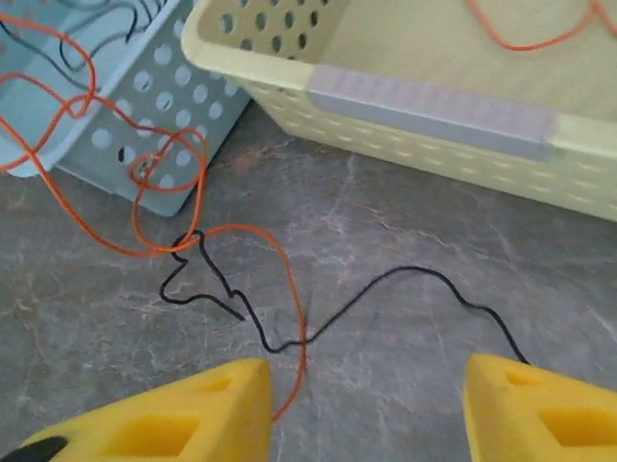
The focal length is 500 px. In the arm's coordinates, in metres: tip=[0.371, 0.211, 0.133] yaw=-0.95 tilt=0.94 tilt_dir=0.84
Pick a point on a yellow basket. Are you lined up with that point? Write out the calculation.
Yellow basket: pixel (422, 108)
Where the gripper would land if lowered straight down: (448, 406)
Offset right in the image: about 0.011 m (as if seen from straight overhead; perspective puts the point's pixel left of the landing spot)
Offset up in the image: about 0.078 m
Image right, in the arm's axes = (cos(yaw), sin(yaw)) = (cos(-0.95), sin(-0.95)) = (0.582, -0.813)
Image up, in the arm's axes = (-sin(yaw), cos(yaw)) = (0.813, 0.582)
Move = offset right * image right + offset up * image up = 0.011 * (0.582, -0.813) + 0.078 * (0.813, 0.582) = (0.070, 0.036) m
Goal = tip + move = (0.371, 0.211) + (0.070, 0.036) = (0.441, 0.247) m
Distance to move = sqrt(0.070^2 + 0.036^2) = 0.079 m
Lined up (within 0.02 m)? 0.079 >= 0.02, so no
